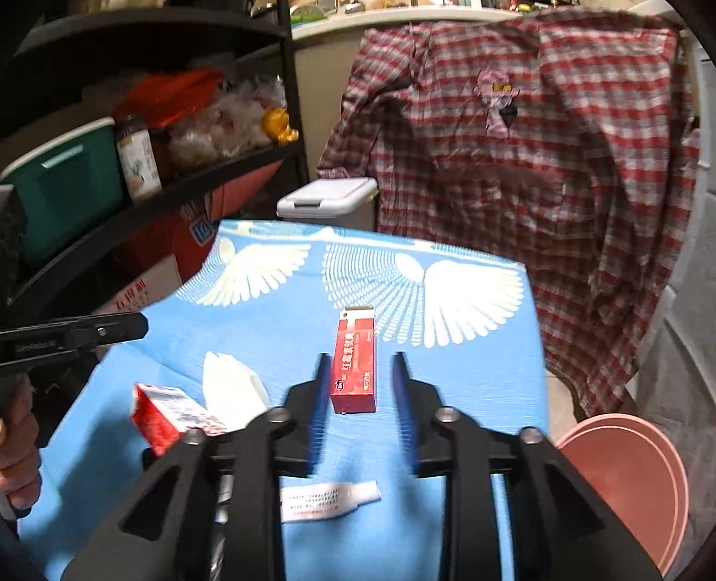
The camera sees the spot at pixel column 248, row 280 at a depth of 0.37 m.
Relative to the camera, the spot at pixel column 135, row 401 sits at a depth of 0.16 m.
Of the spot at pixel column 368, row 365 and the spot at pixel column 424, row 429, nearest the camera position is the spot at pixel column 424, row 429.
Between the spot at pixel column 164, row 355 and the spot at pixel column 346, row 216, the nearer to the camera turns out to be the spot at pixel column 164, row 355.
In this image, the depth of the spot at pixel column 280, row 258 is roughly 0.40 m.
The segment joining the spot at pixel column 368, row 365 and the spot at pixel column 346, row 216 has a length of 0.44 m.
